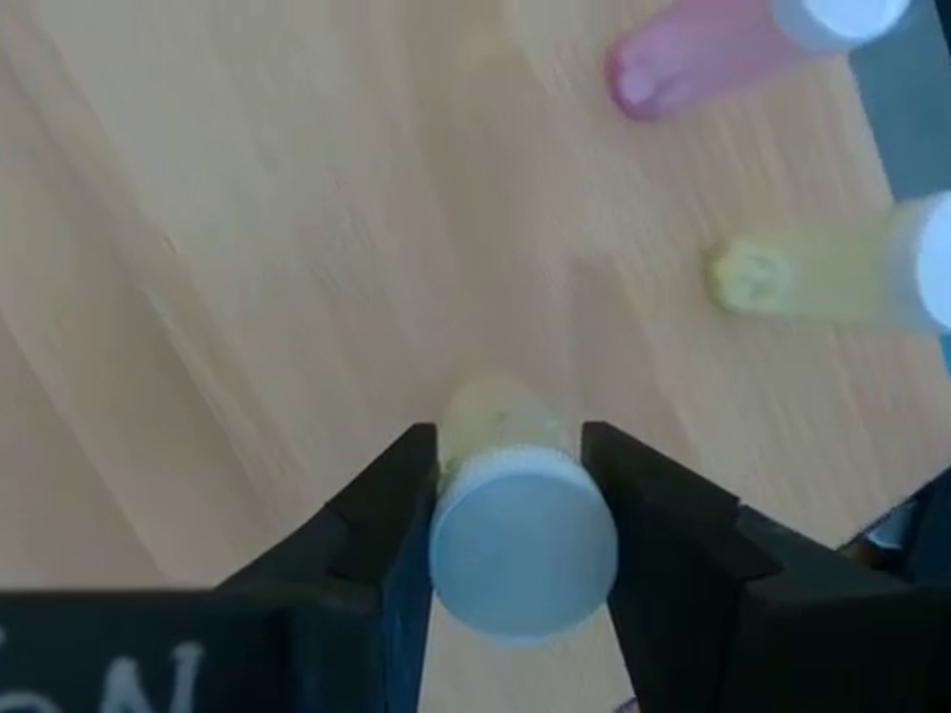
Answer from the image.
Q1. Order the white cap at (524, 541) and the small bottle at (916, 268) by distance to the camera: which is closest?
A1. The white cap.

